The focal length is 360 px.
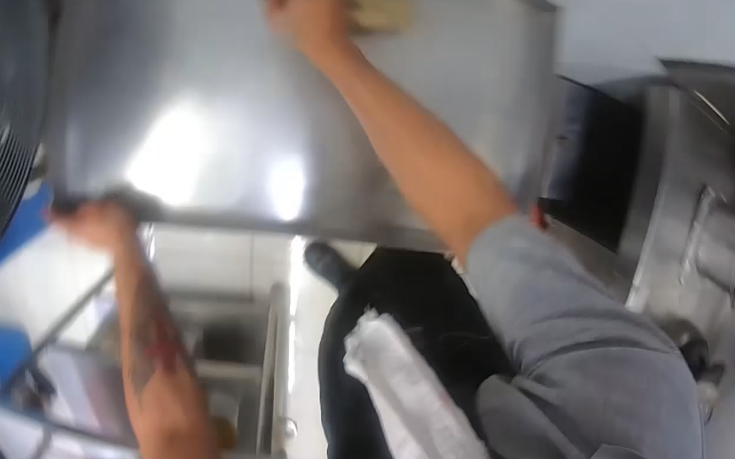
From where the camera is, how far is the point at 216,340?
3.833 feet

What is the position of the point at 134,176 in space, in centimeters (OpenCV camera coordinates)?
(-33.9, -8.5, 44.6)

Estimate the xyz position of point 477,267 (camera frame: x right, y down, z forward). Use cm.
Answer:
(9.6, 3.2, 30.2)

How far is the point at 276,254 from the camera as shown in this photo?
1.33 metres

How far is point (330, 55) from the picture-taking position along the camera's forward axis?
37.1 cm

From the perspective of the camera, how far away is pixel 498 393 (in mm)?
226

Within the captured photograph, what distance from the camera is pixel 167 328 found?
0.34m

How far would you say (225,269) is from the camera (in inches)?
47.82

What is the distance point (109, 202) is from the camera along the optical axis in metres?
0.36

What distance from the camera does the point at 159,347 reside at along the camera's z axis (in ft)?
1.04

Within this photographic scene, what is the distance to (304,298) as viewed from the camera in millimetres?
3468
